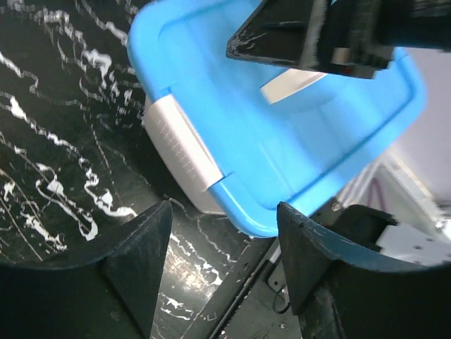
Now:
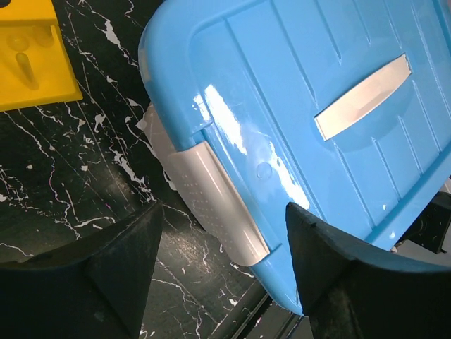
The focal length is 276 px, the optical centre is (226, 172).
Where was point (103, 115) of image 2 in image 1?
[12, 183]
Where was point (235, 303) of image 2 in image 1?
out of view
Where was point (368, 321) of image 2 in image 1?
on the gripper
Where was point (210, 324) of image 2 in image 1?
out of view
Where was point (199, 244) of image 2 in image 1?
hidden
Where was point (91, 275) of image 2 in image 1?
on the gripper
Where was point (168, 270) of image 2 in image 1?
hidden
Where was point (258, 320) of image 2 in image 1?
out of view
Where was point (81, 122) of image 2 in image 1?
out of view
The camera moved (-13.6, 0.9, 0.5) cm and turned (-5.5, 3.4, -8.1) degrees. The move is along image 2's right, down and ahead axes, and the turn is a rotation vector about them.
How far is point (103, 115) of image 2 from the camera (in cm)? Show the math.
Same point in image 1: (12, 183)
Lens distortion: small
With the camera's turn undone = (12, 183) rotated by (5.5, -3.4, 8.1) degrees = (-14, 123)
Disparity in x = -14 - 103 = -117 px
Pixels from centre = -14 - 226 = -240 px
Depth = (focal length × move right - pixels from centre × move ahead) / disparity = (276 × (-13.6) - (-240) × 0.5) / (-117) = (-3753.6 - (-120)) / (-117) = -3633.6 / (-117) = 31.1 cm
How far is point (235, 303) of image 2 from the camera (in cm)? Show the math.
Same point in image 1: out of view, so can't triangulate
Depth ≈ 36.9 cm
